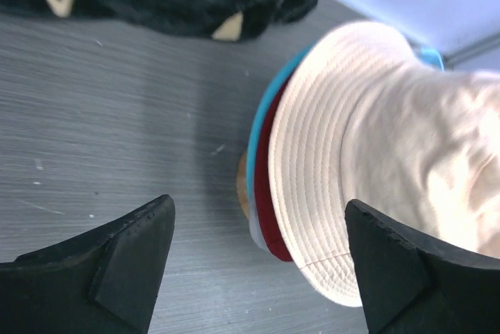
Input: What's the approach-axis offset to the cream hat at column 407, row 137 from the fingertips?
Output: 5.2 centimeters.
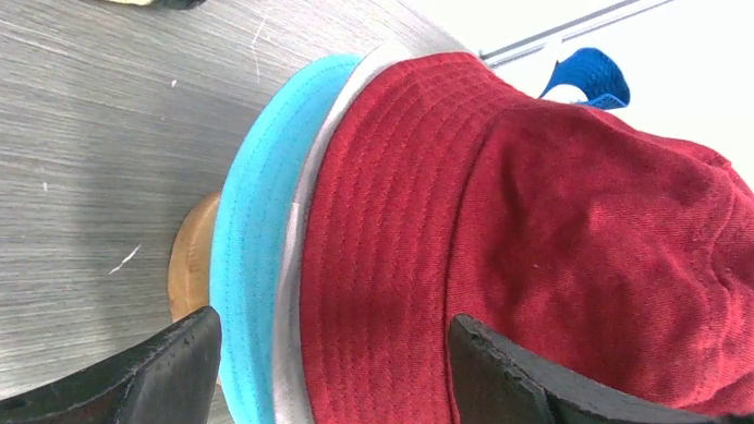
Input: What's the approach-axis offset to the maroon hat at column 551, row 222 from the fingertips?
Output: 2.8 centimeters.
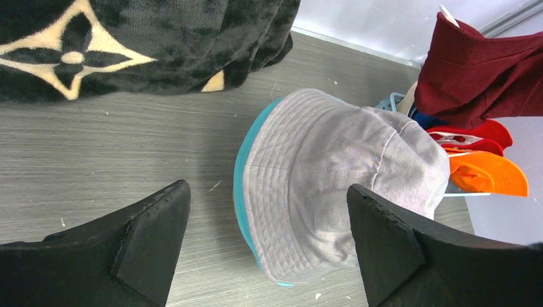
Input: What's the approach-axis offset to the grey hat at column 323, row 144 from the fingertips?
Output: 8.9 centimeters.
